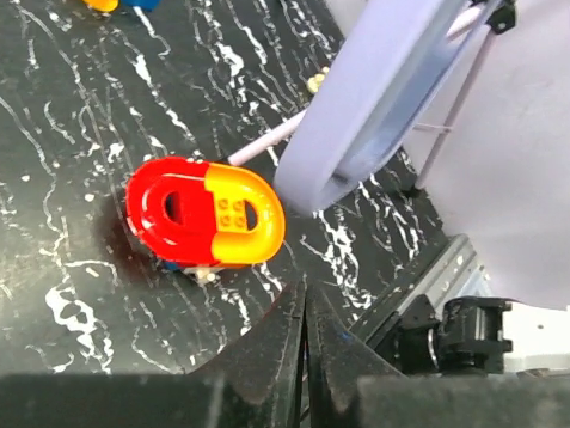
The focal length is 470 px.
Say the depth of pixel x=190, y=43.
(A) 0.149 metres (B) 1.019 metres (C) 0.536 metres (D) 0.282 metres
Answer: (C) 0.536 metres
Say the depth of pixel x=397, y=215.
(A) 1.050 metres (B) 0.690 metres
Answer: (B) 0.690 metres
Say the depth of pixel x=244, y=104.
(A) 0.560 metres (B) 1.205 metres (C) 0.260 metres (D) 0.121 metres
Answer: (A) 0.560 metres
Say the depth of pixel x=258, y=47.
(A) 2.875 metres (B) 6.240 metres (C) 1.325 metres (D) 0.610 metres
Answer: (D) 0.610 metres
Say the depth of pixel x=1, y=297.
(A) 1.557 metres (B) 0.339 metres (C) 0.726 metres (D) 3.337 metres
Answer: (B) 0.339 metres
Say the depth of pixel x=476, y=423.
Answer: 0.030 metres
